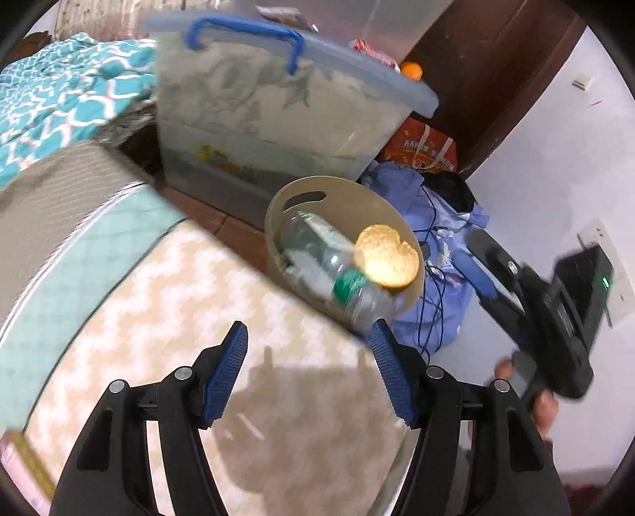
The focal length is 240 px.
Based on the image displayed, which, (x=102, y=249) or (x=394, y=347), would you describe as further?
(x=102, y=249)

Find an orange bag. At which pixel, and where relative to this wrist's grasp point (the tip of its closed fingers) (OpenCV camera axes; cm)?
(425, 151), offset (46.6, -51.5, 71.4)

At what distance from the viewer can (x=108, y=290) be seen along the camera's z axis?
0.14 meters

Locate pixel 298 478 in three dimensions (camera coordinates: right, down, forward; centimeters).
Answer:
(-1.0, 14.7, 12.3)

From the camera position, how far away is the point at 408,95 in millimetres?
222

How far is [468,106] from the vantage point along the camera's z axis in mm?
755

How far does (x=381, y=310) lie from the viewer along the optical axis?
222 mm

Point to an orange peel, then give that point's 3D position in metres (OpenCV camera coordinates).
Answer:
[387,258], at (0.090, -0.012, 0.281)

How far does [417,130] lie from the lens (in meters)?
0.81

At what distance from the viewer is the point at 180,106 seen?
0.30 metres

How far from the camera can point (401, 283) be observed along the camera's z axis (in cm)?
27.3

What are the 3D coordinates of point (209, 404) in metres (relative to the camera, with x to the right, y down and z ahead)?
(-0.032, 0.043, 0.064)

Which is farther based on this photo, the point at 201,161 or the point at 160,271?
the point at 201,161

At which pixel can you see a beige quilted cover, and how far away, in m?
(199, 318), 0.161 m

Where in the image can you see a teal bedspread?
(60, 91)

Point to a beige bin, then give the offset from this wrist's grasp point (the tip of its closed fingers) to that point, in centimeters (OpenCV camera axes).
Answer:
(302, 191), offset (-1.2, -13.6, 18.0)

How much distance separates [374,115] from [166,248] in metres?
0.28

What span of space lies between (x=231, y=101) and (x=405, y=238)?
1.047 ft

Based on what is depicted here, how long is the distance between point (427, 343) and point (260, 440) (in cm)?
53.2

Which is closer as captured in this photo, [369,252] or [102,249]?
[102,249]

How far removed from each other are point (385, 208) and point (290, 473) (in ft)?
1.11

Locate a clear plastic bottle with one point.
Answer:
(330, 258)

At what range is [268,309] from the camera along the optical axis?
18.2 cm
